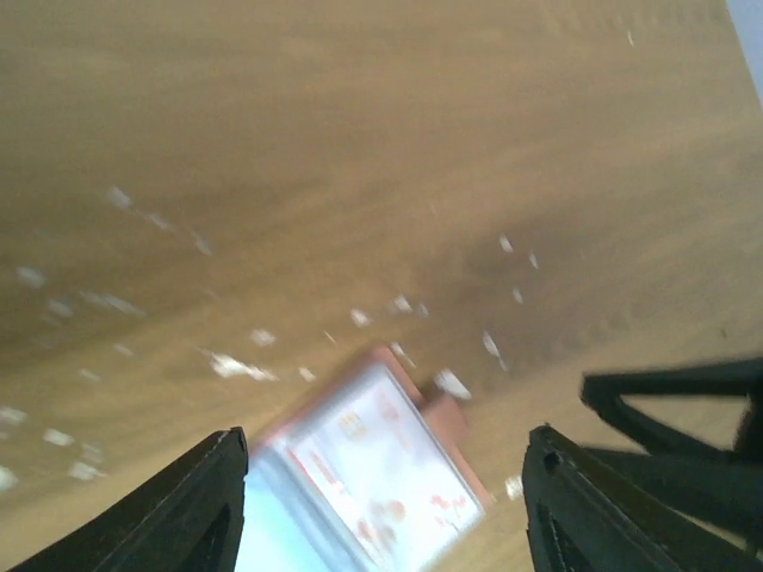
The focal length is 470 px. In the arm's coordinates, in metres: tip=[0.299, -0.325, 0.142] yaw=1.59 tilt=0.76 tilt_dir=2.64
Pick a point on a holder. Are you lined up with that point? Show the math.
Holder: pixel (451, 417)
Spot straight below the gripper: (263, 419)
Offset right in the picture ~ 0.095 m
Offset up in the picture ~ -0.003 m
Picture right, in the arm's axes = (cos(yaw), sin(yaw)) = (cos(1.59), sin(1.59)) = (-0.019, 1.000)
Picture up, in the arm's axes = (-sin(yaw), cos(yaw)) = (-1.000, -0.019)
Move = offset right * picture right + offset up * picture up = 0.095 * (-0.019, 1.000) + (-0.003) * (-1.000, -0.019) = (0.001, 0.095) m
Goal = tip + move = (0.299, -0.325) + (0.001, 0.095) = (0.300, -0.230) m
Length of the move = sqrt(0.001**2 + 0.095**2) = 0.095 m
Lined up (within 0.02 m)? 0.095 >= 0.02, so no
